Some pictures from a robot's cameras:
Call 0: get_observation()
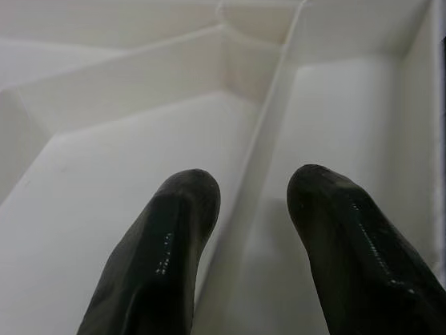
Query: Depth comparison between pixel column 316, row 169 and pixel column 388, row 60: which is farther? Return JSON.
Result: {"estimate": "pixel column 388, row 60"}
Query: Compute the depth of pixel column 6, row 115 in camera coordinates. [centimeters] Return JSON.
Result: {"estimate_cm": 16.8}
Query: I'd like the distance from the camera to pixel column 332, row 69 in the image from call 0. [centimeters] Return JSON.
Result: {"estimate_cm": 16.2}
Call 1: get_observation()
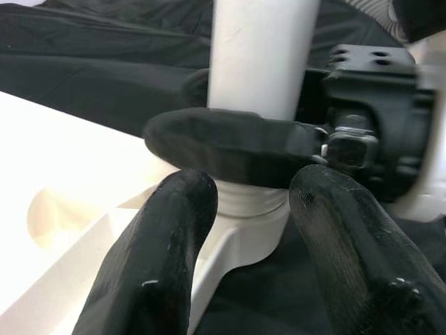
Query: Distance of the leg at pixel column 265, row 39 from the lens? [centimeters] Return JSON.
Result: {"estimate_cm": 12.0}
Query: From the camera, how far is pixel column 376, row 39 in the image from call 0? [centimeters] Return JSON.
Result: {"estimate_cm": 15.4}
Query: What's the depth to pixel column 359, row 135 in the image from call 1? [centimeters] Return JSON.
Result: {"estimate_cm": 11.2}
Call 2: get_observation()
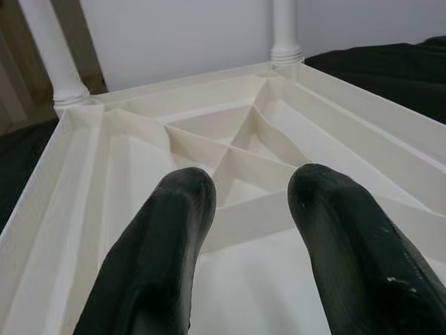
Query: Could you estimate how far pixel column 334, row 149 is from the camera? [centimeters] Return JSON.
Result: {"estimate_cm": 29.7}
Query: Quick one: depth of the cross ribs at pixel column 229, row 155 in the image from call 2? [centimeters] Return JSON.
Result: {"estimate_cm": 27.5}
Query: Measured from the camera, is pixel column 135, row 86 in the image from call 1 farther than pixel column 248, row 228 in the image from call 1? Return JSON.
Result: {"estimate": true}
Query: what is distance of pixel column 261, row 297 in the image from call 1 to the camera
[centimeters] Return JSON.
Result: {"estimate_cm": 15.7}
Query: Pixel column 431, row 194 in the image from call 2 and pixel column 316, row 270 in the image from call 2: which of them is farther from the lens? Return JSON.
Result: {"estimate": "pixel column 431, row 194 in the image from call 2"}
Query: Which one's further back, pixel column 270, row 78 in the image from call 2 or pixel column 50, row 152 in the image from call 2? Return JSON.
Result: {"estimate": "pixel column 270, row 78 in the image from call 2"}
